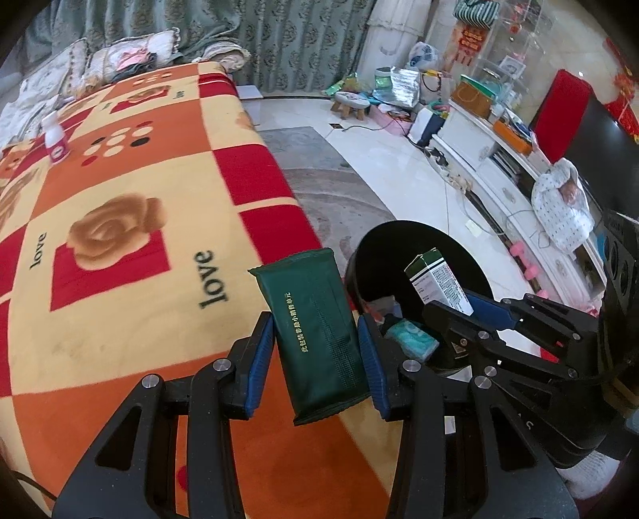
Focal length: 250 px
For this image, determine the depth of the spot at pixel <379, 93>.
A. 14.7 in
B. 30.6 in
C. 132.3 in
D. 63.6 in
D
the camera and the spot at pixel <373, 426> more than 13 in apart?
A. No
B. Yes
A
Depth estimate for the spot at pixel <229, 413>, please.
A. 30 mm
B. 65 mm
B
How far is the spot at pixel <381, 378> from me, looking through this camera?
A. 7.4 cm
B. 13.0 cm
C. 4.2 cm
A
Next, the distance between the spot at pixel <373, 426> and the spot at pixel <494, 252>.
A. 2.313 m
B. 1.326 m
B
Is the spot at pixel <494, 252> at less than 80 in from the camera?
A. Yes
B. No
A
